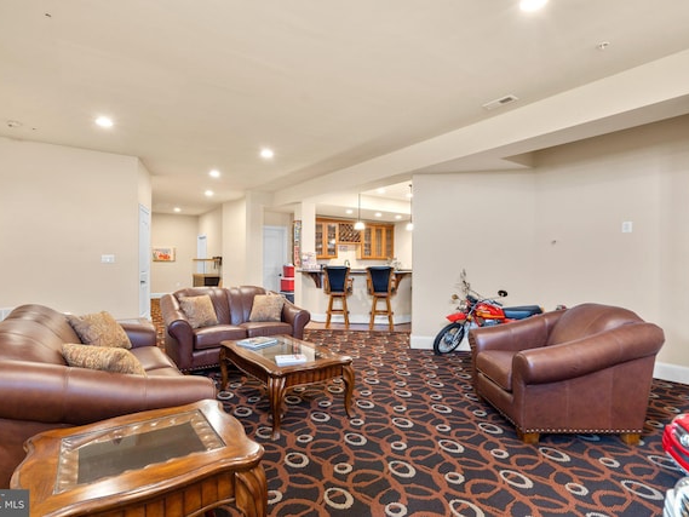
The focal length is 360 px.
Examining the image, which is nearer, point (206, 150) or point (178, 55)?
point (178, 55)

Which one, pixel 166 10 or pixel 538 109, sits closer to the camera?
pixel 166 10

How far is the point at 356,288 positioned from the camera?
686 cm

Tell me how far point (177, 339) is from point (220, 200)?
20.2ft

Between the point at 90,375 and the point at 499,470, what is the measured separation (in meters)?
2.29

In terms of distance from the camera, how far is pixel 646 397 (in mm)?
2506

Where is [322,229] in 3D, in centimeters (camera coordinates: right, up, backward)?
(-62, 82, -1016)

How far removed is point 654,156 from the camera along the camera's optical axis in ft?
12.9

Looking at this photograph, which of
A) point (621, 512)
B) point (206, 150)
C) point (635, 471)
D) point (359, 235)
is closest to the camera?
point (621, 512)

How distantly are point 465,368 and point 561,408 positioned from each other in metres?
1.76

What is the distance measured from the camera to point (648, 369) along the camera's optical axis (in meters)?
2.51

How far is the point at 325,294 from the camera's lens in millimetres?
7128

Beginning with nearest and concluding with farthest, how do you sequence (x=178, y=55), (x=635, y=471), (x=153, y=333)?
(x=635, y=471), (x=178, y=55), (x=153, y=333)

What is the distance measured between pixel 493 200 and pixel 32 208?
624 centimetres

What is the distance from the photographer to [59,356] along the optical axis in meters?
2.02

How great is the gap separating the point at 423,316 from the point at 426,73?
3.24 meters

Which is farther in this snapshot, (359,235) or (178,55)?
(359,235)

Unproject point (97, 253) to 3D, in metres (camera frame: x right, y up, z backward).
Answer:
(-3.58, 0.07, -5.13)

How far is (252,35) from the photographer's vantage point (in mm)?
2505

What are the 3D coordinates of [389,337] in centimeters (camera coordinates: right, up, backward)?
(71, -126, -582)

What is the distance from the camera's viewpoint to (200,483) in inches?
48.4

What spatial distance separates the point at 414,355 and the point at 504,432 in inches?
84.6

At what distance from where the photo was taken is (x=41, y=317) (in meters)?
2.40
